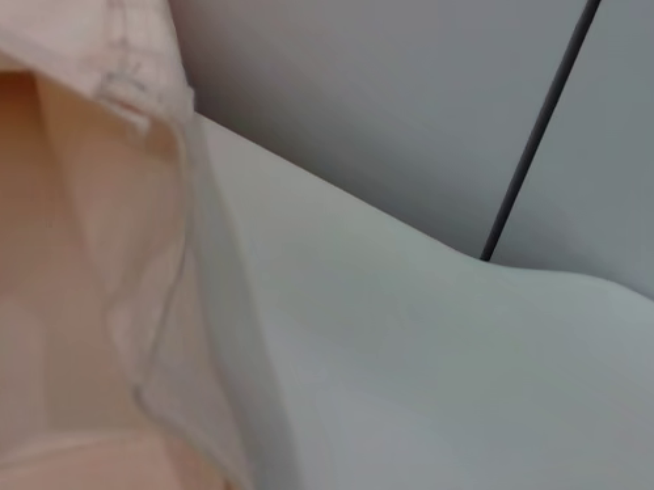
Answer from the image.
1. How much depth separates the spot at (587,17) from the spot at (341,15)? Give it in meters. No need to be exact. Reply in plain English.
The spot at (341,15) is farther from the camera than the spot at (587,17) by 0.06 metres.
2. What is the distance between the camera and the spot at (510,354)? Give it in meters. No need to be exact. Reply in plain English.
In camera coordinates, the spot at (510,354) has a depth of 0.29 metres.
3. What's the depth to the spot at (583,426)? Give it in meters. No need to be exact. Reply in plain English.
Along the camera's viewing axis, the spot at (583,426) is 0.27 metres out.
